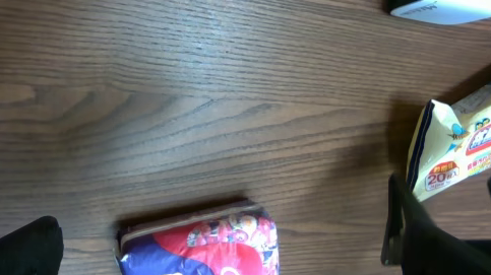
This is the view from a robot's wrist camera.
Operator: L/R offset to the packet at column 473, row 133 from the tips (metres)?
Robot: right by 0.231
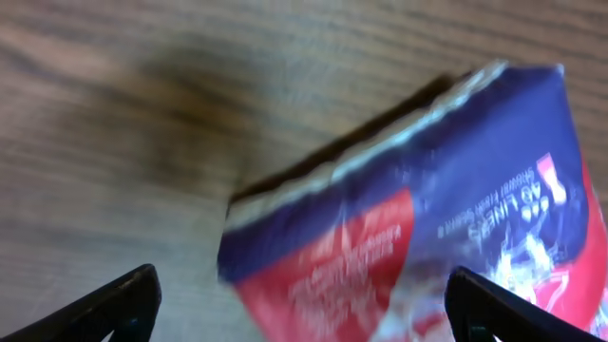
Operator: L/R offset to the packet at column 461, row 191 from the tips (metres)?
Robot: right by 0.054
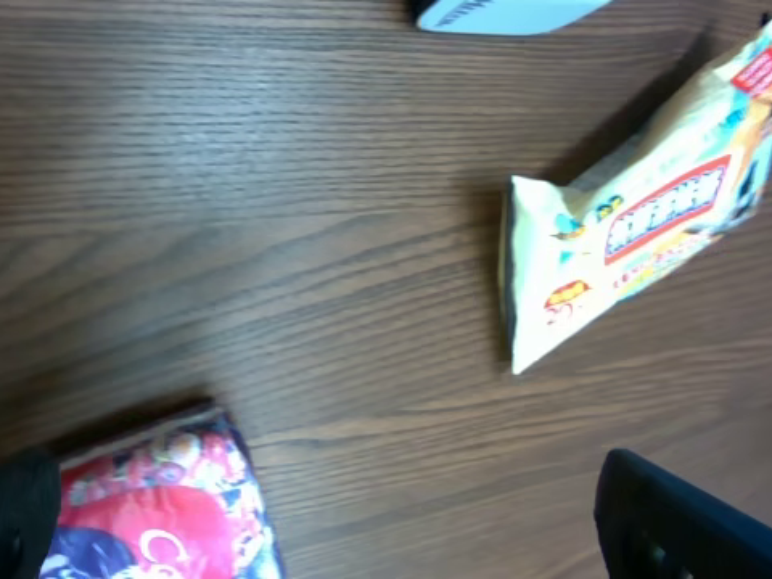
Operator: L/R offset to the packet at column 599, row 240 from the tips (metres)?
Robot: right by 0.155
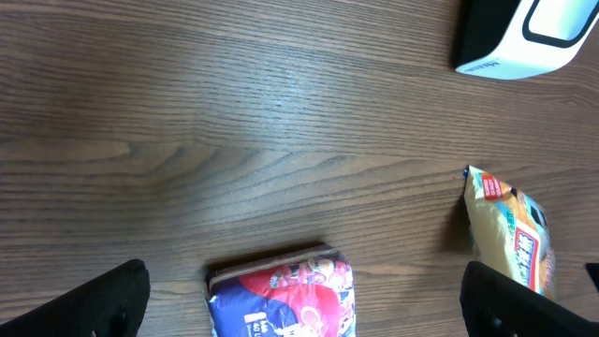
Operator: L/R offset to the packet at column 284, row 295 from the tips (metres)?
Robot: left by 0.012
